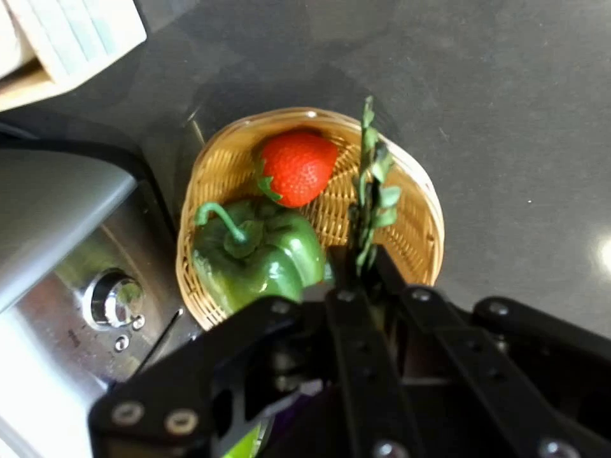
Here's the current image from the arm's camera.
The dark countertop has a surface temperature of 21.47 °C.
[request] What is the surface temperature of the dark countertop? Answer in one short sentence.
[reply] The countertop's surface temperature is 21.47 °C.
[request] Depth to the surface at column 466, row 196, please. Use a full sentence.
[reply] The picture puts the surface at column 466, row 196 at a depth of 30.8 centimeters.
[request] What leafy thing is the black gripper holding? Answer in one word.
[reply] Sprig
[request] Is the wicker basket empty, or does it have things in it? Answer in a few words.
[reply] It has things in it
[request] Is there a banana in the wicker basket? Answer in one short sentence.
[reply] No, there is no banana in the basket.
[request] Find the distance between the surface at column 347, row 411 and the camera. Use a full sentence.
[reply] The surface at column 347, row 411 appears at a camera distance of 7.7 centimeters.
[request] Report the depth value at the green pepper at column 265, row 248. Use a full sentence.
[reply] The green pepper at column 265, row 248 lies at roughly 28.3 centimeters from the camera.
